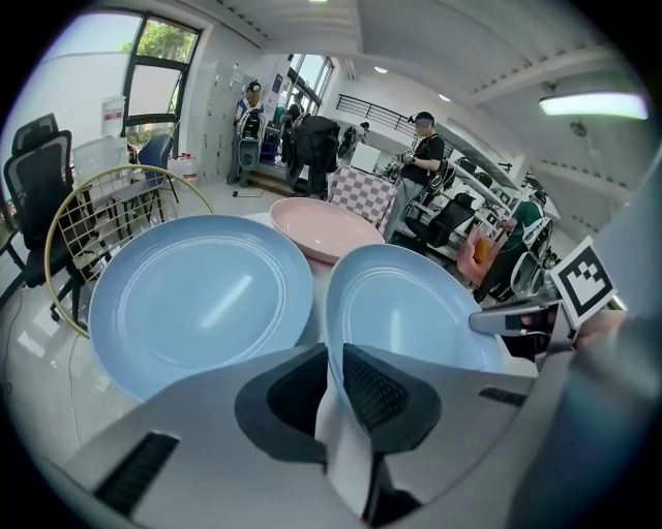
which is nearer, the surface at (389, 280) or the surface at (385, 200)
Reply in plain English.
The surface at (389, 280) is nearer the lens.

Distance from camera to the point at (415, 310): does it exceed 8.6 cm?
Yes

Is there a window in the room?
Yes, there is a window in the room.

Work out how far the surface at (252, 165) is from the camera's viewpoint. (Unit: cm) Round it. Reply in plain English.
Its depth is about 183 cm.

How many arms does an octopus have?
An octopus has eight arms.

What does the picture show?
A fisheye view past gripper jaws shows blue and pink plates and a gold wire rack, with people and office chairs in a bright room behind.

